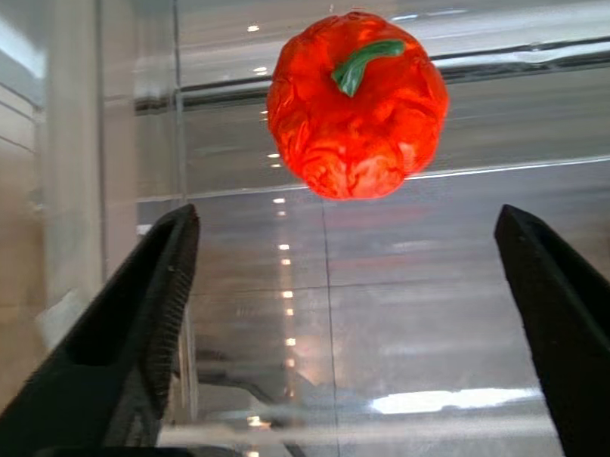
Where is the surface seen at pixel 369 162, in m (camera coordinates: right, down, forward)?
(0.026, -0.027, 0.197)

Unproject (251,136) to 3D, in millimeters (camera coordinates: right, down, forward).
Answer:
(-34, -59, 311)

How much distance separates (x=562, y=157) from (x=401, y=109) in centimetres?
15.6

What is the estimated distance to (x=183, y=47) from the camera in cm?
27.2

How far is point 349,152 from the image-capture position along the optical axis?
0.195 meters

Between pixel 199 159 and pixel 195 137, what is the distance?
0.014 metres

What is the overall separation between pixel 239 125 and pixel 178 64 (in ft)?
0.172

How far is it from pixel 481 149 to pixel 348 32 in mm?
139

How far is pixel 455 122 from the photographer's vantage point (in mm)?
301

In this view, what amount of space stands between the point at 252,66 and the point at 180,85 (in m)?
0.048

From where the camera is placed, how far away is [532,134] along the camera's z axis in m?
0.297

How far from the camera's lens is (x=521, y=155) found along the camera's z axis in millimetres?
298

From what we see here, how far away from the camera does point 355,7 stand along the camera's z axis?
26.0 centimetres

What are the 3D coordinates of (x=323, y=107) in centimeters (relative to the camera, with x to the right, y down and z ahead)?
(0.7, -4.8, 19.5)

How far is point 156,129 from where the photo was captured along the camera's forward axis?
316 mm

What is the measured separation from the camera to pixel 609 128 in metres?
0.292

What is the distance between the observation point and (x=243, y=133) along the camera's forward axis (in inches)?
12.27
